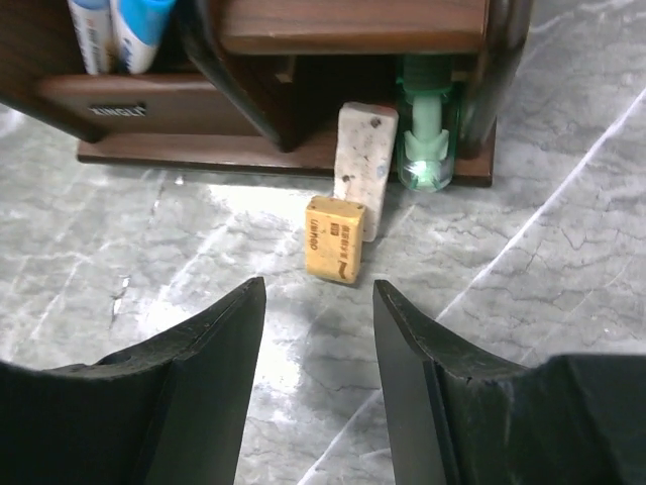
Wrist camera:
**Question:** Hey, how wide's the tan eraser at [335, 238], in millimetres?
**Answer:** 22 mm

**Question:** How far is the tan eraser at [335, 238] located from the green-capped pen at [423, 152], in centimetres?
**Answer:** 4.7 cm

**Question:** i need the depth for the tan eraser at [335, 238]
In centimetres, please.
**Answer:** 15.5 cm

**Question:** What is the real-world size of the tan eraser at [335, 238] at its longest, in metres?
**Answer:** 0.034 m

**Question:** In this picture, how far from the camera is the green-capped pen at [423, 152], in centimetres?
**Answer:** 15.1 cm

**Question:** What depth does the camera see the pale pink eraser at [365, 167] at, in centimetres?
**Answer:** 15.1 cm

